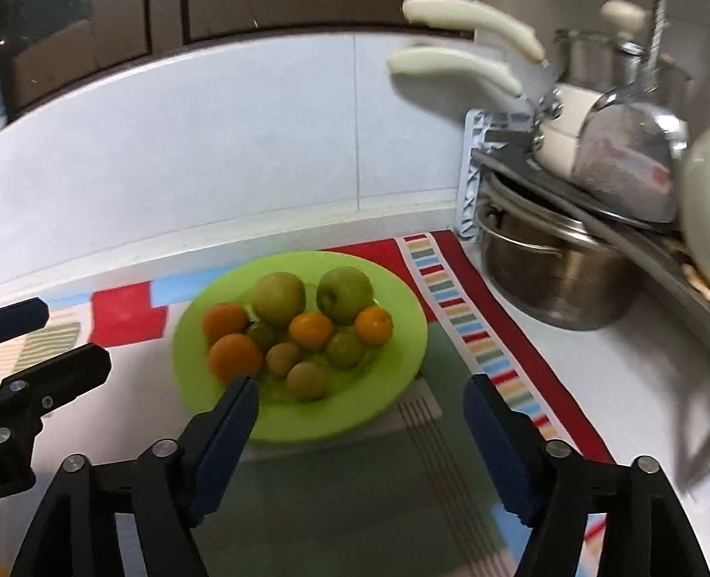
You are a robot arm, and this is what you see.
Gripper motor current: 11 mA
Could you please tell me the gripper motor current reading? It is 11 mA.
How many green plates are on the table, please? There is one green plate on the table.
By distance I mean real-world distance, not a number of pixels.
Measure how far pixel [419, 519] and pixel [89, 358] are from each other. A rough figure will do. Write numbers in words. eight inches
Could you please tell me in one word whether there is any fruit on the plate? Yes
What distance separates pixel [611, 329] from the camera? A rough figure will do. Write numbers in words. eleven inches
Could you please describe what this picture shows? A green plate of assorted round fruit sits on a colourful patterned cloth, with metal cookware on a rack to the right and dark gripper parts in the foreground.
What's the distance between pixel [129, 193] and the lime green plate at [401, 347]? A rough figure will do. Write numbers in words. twelve inches
